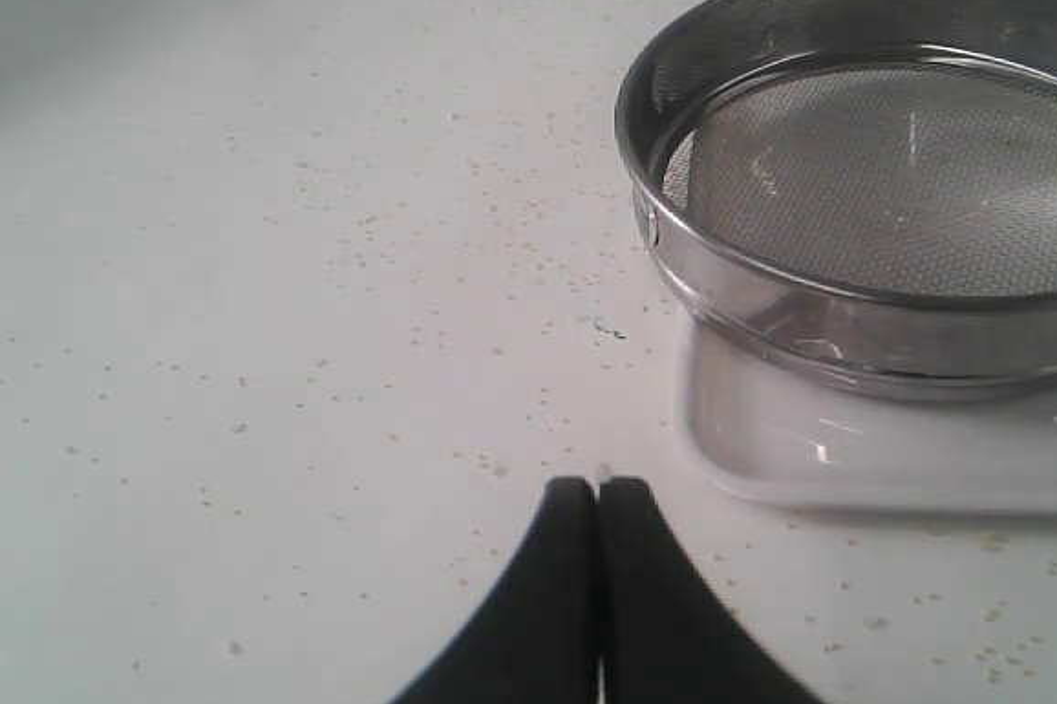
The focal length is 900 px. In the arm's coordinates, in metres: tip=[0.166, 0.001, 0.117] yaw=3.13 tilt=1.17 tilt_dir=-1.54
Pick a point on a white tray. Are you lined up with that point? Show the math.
White tray: at (862, 456)
Where the gripper would land, going straight down: below the picture
Offset right in the picture ≈ 0.069 m
Offset up in the picture ≈ 0.101 m
Picture right, in the arm's axes = (cos(yaw), sin(yaw)) = (cos(3.13), sin(3.13)) = (-1.000, 0.012)
Picture up, in the arm's axes = (-sin(yaw), cos(yaw)) = (-0.012, -1.000)
Move = offset right × picture right + offset up × picture up = 0.069 × (-1.000, 0.012) + 0.101 × (-0.012, -1.000) = (-0.070, -0.100) m
New position = tip + move = (0.166, 0.001) + (-0.070, -0.100) = (0.096, -0.099) m
Length of the move = √((-0.070)² + (-0.100)²) = 0.122 m
Lined up (within 0.02 m)? 0.122 ≥ 0.02, so no
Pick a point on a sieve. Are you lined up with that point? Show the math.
Sieve: at (876, 300)
Where the gripper would land, going straight down: below the picture
Offset right in the picture ≈ 0.071 m
Offset up in the picture ≈ 0.114 m
Picture right, in the arm's axes = (cos(yaw), sin(yaw)) = (cos(3.13), sin(3.13)) = (-1.000, 0.012)
Picture up, in the arm's axes = (-sin(yaw), cos(yaw)) = (-0.012, -1.000)
Move = offset right × picture right + offset up × picture up = 0.071 × (-1.000, 0.012) + 0.114 × (-0.012, -1.000) = (-0.072, -0.113) m
New position = tip + move = (0.166, 0.001) + (-0.072, -0.113) = (0.094, -0.112) m
Length of the move = √((-0.072)² + (-0.113)²) = 0.134 m
Lined up (within 0.02 m)? 0.134 ≥ 0.02, so no
